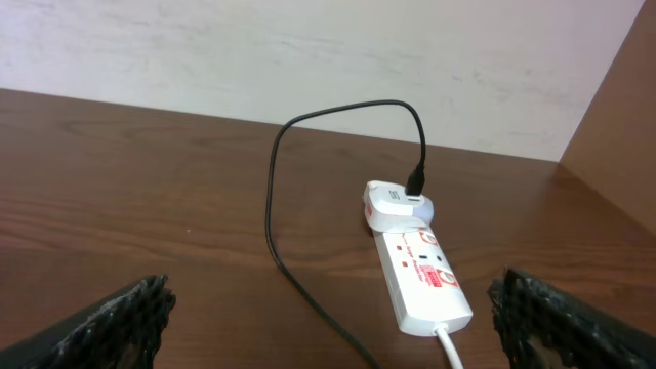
Q: What's the depth to the spot at pixel (551, 117)?
A: 636 mm
Q: In this photo, does the spot at pixel (324, 210) lie less than 170 mm from the point the shot was taken from? Write 1 for yes and 0 for no.
A: 0
Q: Measure how far the spot at pixel (480, 64) and the spot at pixel (205, 98) are from each other.
A: 483 mm
Q: Let me know the depth of the spot at pixel (575, 53).
A: 576 mm
